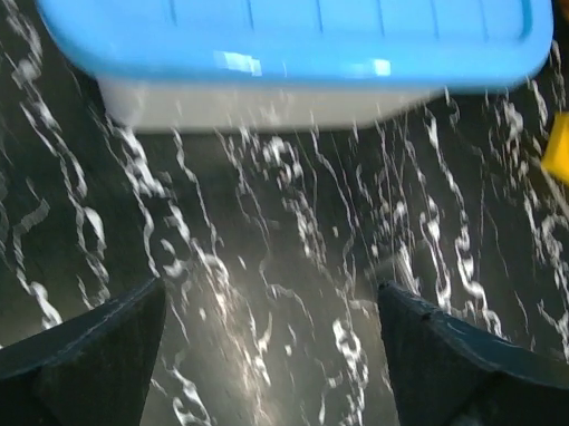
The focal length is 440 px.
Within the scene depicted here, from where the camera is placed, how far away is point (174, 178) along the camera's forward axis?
15.48 inches

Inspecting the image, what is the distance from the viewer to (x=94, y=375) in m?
0.088

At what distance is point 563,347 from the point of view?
53.3cm

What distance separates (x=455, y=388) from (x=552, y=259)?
0.547 m

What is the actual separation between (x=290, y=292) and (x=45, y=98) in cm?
27.6

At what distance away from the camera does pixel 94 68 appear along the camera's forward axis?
0.702ft

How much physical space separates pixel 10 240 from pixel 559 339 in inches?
23.86

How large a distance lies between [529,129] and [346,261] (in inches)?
12.12

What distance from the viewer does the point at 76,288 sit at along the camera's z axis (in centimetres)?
35.4

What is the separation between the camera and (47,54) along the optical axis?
368mm

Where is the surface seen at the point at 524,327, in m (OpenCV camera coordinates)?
(0.286, 0.136, 0.515)

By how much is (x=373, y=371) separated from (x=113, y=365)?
1.269 ft

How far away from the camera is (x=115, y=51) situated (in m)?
0.209

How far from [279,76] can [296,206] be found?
203 millimetres

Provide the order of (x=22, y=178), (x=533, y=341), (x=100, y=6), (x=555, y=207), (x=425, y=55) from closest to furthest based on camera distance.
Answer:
(x=100, y=6) → (x=425, y=55) → (x=22, y=178) → (x=533, y=341) → (x=555, y=207)

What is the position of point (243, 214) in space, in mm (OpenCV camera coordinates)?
(-39, 2, 412)

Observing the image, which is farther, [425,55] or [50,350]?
[425,55]

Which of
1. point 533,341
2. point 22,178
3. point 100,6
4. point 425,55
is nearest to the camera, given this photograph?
point 100,6

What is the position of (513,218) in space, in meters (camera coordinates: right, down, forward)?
(0.276, 0.006, 0.527)

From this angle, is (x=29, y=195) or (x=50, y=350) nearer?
(x=50, y=350)

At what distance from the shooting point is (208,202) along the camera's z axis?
0.401 metres

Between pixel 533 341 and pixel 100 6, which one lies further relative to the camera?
pixel 533 341

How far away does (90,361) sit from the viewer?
0.284 ft
